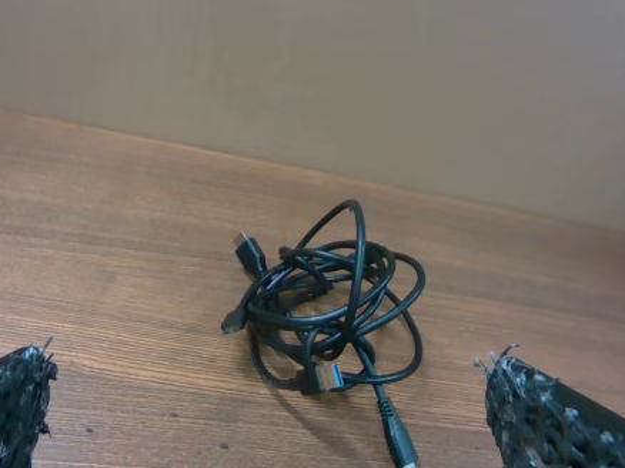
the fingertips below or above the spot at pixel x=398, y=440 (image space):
above
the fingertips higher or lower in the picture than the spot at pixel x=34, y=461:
higher
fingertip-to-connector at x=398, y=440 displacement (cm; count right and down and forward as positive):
(+7.5, +17.2, +11.7)
